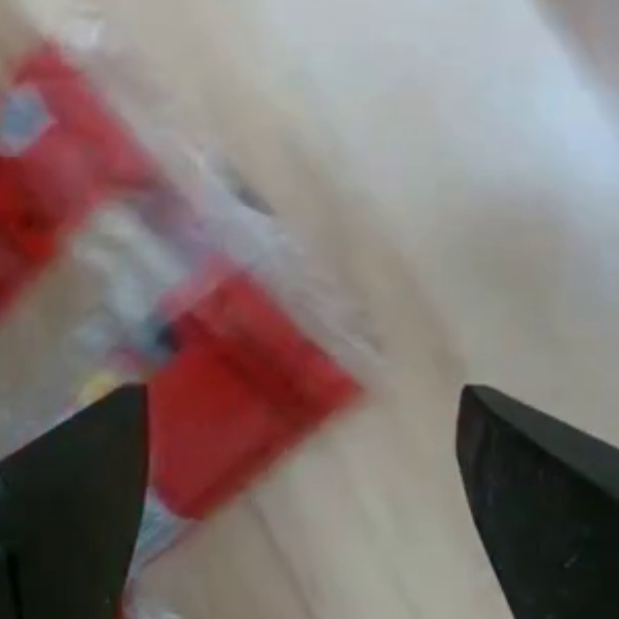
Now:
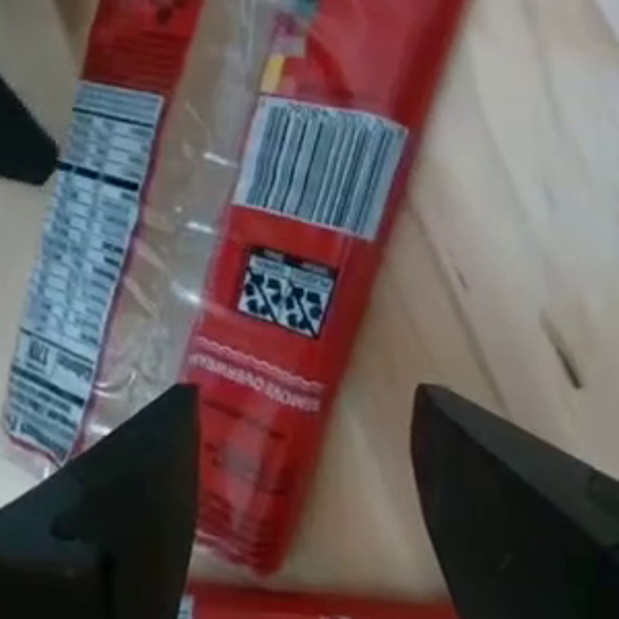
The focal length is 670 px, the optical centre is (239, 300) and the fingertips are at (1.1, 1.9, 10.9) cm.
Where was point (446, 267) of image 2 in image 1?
[295, 569]
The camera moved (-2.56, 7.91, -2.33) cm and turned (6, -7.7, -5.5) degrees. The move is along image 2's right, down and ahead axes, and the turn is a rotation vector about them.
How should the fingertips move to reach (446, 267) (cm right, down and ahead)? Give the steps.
In image 1: (295, 569)
Lens distortion: small
Without the rotation = (295, 569) rotated by (-6, 7.7, 5.5) degrees = (361, 669)
Disparity in y = 669 − 267 = 402 px
Pixels from centre = 669 − 300 = 369 px
Depth = (focal length × move down − pixels from centre × move ahead) ÷ disparity = (670 × 7.91 − 369 × (-2.33)) ÷ 402 = (5299.7 − (-859.77)) ÷ 402 = 6159.47 ÷ 402 = 15.3 cm
Right of the camera = (x − centre x) × depth ÷ focal length = (446 − 239) × 15.3 ÷ 670 = 4.7 cm
Down from the camera = (y − centre y) × depth ÷ focal length = (267 − 300) × 15.3 ÷ 670 = -0.8 cm
Offset = (right, down, depth) − fingertips = (4.7, -0.8, 15.3) − (1.1, 1.9, 10.9) = (3.6, -2.7, 4.4) cm
Would closing now pinch that exact spot? no
